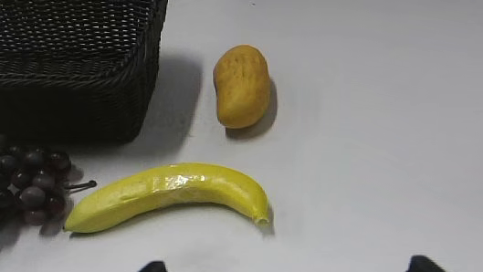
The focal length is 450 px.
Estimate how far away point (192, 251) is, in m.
0.369
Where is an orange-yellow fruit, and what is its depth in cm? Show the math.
Position in the image: (241, 85)
Endpoints: (216, 89), (271, 83)
Size in the image = sqrt((271 - 216)**2 + (89 - 83)**2) = 55 px
Physical size ~ 5.5 cm
Depth = focal length * physical size / size in the image = 450 * 5.5 / 55 = 45.0 cm
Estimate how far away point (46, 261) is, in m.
0.373
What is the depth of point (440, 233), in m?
0.363
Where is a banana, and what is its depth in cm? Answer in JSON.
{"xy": [168, 193], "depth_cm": 37.4}
